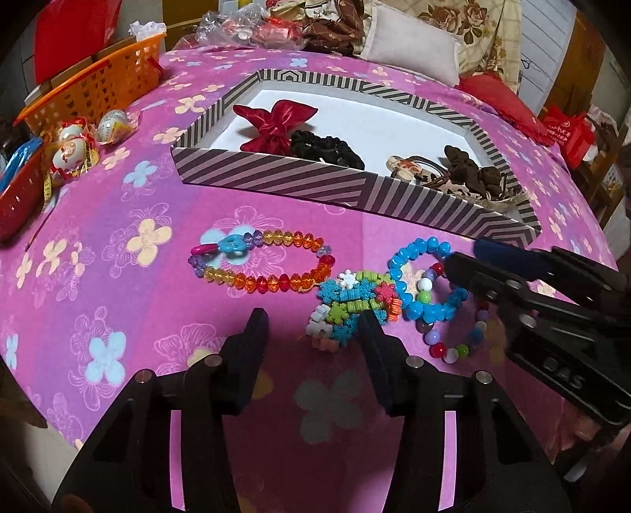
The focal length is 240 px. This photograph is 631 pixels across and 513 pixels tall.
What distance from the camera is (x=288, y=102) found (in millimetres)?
214

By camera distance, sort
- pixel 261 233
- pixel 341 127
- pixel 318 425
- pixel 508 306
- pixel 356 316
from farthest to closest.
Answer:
1. pixel 341 127
2. pixel 261 233
3. pixel 356 316
4. pixel 318 425
5. pixel 508 306

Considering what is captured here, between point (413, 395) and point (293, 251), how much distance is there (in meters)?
0.112

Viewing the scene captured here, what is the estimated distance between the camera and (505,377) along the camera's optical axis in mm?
118

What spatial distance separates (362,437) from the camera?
0.099 m

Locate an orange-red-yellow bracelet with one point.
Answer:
[264,262]

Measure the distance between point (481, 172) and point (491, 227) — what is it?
73 millimetres

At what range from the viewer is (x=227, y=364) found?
0.072m

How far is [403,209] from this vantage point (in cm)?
16.8

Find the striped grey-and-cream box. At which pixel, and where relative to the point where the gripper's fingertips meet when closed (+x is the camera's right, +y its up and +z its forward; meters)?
[315, 183], offset (0.003, 0.086, 0.032)

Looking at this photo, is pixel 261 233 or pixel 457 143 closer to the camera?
pixel 261 233

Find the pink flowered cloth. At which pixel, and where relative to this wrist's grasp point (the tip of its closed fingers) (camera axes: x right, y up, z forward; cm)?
(118, 284), offset (-13.2, 1.7, -0.4)

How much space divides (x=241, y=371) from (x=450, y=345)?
12.7 cm

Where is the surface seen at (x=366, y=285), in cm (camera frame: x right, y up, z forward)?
(3.1, -1.6, 13.5)

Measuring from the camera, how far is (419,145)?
250mm

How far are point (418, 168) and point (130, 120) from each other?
35.9cm

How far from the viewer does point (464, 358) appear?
0.126 metres

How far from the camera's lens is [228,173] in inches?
6.50

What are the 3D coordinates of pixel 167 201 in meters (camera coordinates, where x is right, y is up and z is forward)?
(-0.116, 0.045, 0.167)

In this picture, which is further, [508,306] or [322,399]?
[322,399]
